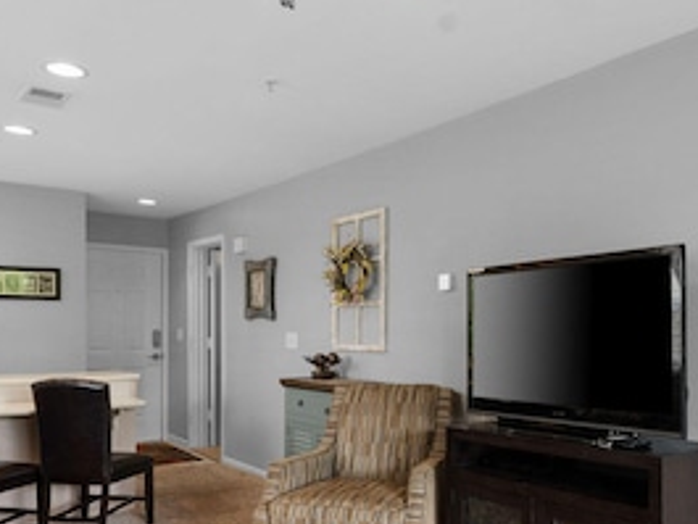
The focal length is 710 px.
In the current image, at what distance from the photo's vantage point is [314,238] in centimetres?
519

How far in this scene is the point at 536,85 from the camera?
3423mm

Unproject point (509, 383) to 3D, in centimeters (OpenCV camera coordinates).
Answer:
(72, 54, 303)

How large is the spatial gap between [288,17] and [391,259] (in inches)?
73.4

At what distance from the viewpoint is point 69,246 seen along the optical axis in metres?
6.22

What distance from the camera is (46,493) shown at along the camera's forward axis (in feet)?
13.2

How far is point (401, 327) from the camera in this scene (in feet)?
14.0

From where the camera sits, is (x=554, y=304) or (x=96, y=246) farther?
(x=96, y=246)

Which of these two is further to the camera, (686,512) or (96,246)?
(96,246)

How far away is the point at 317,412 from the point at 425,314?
969 millimetres

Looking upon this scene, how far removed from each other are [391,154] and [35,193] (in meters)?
3.24

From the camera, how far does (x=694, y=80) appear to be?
2.73m

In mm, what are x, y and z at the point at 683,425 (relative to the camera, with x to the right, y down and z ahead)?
(1166, 568, 2289)

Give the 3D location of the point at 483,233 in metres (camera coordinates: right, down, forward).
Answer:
(0.73, -0.14, 3.71)

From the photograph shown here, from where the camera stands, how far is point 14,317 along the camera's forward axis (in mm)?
5960

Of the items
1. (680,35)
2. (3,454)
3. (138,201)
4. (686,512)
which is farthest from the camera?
(138,201)

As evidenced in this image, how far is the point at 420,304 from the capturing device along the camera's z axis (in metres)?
4.12

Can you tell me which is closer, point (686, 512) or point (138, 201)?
point (686, 512)

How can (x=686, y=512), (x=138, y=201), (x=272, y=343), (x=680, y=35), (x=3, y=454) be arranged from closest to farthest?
(x=686, y=512) < (x=680, y=35) < (x=3, y=454) < (x=272, y=343) < (x=138, y=201)

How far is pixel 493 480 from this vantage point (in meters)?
2.81

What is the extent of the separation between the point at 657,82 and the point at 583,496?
171cm

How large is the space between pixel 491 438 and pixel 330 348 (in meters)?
2.20

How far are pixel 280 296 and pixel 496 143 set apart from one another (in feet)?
8.09
